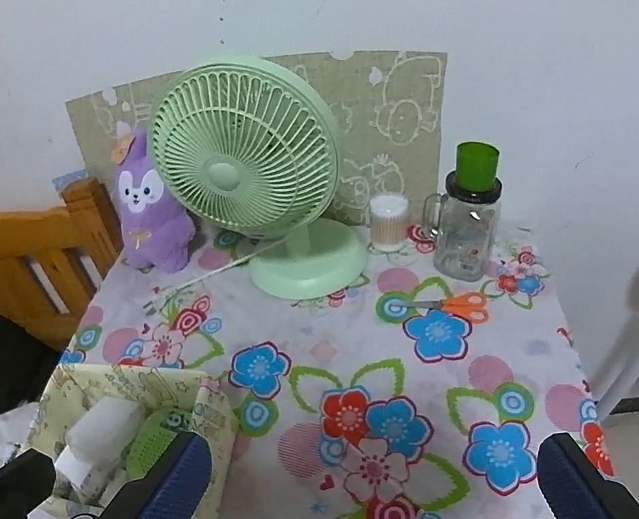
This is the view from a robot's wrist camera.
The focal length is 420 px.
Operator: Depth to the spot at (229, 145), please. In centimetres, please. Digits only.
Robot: 38.8
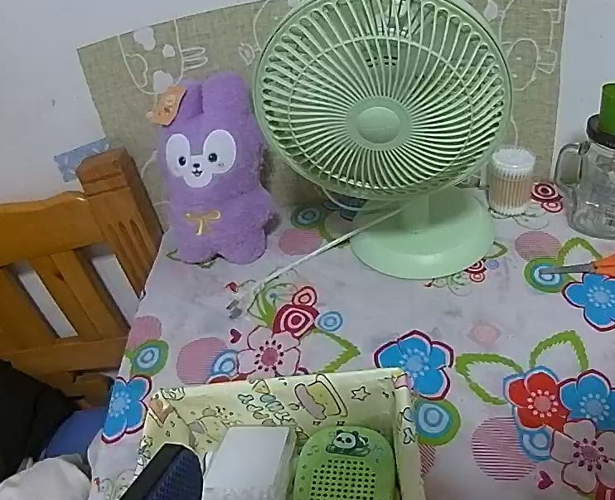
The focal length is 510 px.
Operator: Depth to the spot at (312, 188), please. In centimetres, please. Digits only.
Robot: 69.9
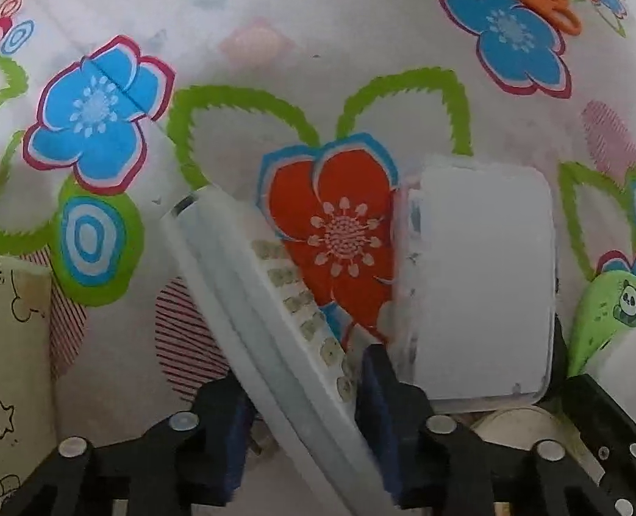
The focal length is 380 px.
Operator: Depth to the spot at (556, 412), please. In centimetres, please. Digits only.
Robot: 13.4
